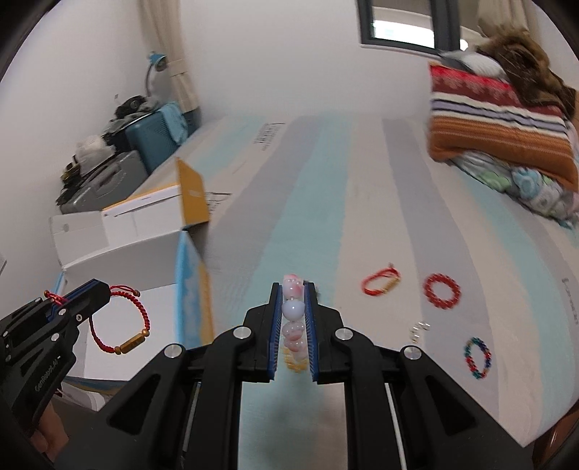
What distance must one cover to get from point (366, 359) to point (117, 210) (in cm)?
68.4

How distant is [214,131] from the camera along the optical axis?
1044mm

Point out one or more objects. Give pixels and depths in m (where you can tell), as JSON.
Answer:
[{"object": "red bead bracelet", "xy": [442, 290]}, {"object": "multicolour bead bracelet", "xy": [477, 357]}, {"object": "red cord bracelet", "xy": [117, 327]}, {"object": "striped bedsheet", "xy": [326, 181], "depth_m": 0.628}]

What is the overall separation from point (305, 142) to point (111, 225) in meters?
0.769

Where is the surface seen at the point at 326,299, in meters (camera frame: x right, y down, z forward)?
(0.060, 0.104, 0.345)

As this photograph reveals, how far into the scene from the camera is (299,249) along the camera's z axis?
1.440 feet

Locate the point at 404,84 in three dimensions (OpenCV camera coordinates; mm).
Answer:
(576, -764, 827)

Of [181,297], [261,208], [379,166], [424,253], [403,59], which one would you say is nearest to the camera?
[181,297]

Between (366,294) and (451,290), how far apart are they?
0.167 m

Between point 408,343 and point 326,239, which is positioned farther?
point 326,239

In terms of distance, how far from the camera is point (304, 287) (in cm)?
11.9

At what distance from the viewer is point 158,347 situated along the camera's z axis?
11.69 inches

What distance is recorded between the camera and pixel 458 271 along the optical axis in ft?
1.124

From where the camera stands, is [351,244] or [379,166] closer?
[351,244]

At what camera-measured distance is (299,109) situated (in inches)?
41.80

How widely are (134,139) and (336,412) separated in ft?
4.050

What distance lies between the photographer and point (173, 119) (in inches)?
38.83

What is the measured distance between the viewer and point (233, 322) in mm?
332
